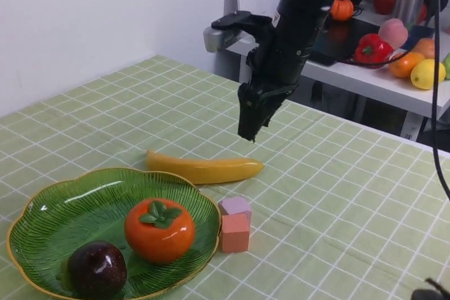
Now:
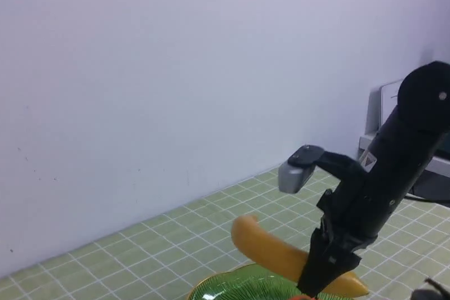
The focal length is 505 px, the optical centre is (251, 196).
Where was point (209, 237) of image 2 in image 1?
[49, 144]
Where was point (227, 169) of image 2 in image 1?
[68, 68]
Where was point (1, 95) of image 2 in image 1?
out of view
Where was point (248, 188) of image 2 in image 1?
[95, 90]
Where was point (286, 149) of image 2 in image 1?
[136, 46]
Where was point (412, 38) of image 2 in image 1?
out of view
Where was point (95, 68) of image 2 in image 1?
out of view
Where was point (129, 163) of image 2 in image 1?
out of view
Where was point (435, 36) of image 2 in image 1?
out of view
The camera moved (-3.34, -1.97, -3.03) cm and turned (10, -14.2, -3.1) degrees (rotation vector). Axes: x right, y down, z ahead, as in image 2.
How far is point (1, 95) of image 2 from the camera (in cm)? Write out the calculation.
In image 1: out of view, so can't triangulate
Depth by eye: about 66.9 cm
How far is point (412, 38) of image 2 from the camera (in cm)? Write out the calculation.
In image 1: out of view, so can't triangulate
Depth by eye: about 134.9 cm
